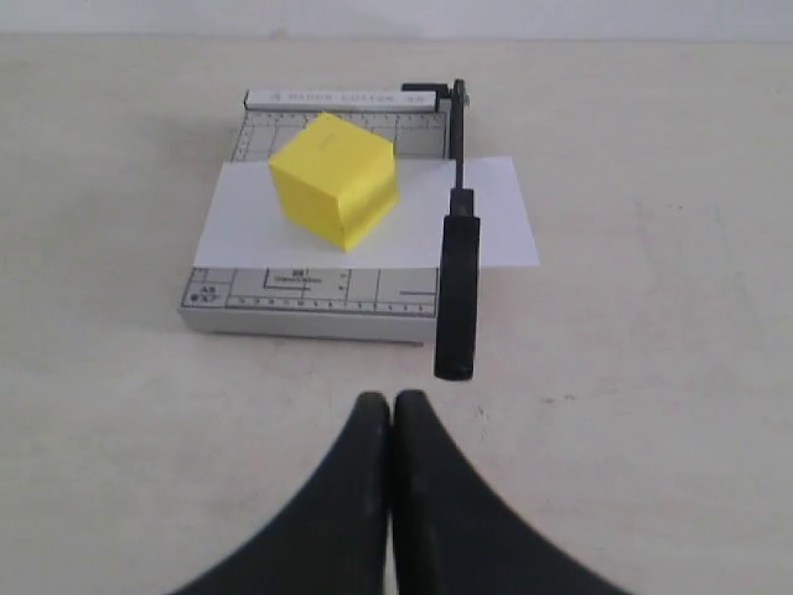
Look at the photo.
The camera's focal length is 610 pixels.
The yellow cube has a width of 88 mm.
distance from the paper at (249, 234) to the yellow cube at (335, 174) is roughly 94 mm
